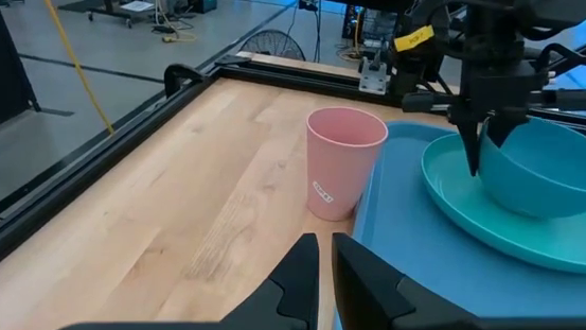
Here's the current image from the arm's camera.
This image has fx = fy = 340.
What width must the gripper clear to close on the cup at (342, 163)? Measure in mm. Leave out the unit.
67
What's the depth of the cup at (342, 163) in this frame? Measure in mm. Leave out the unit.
330
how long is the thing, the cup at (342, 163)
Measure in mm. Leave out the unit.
120
